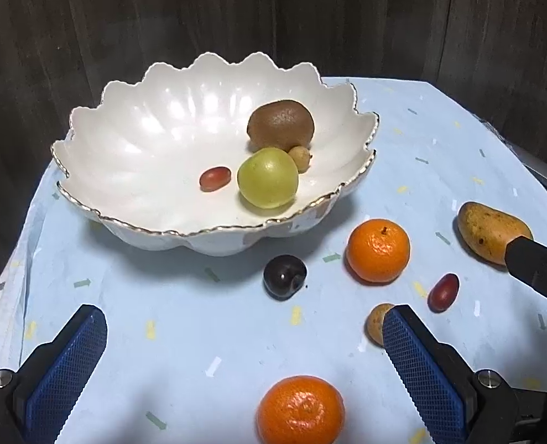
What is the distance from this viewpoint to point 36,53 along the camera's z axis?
361 mm

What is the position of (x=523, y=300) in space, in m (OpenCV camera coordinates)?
(0.205, 0.065, 0.217)

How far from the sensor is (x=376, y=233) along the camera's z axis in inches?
8.97

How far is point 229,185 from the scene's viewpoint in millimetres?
301

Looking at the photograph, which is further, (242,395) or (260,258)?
(260,258)

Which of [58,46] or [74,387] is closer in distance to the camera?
[74,387]

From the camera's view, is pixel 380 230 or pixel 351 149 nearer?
pixel 380 230

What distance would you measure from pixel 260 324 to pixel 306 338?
1.24 inches

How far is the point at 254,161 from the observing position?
25.5 centimetres

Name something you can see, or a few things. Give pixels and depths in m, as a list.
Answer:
- dark plum [285,276]: 0.221 m
- small red fruit [215,178]: 0.290 m
- white scalloped bowl [149,134]: 0.345 m
- green fruit [266,177]: 0.252 m
- kiwi [280,124]: 0.299 m

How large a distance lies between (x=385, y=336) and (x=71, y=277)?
0.756ft

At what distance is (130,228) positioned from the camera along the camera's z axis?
18.1cm

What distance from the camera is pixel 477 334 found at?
0.203m

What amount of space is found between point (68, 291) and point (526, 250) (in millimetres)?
289

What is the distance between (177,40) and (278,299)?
51.8cm

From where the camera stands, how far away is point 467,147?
361mm

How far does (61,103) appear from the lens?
437 millimetres

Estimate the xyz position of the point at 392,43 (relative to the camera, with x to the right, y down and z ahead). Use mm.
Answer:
(221, -316, 523)
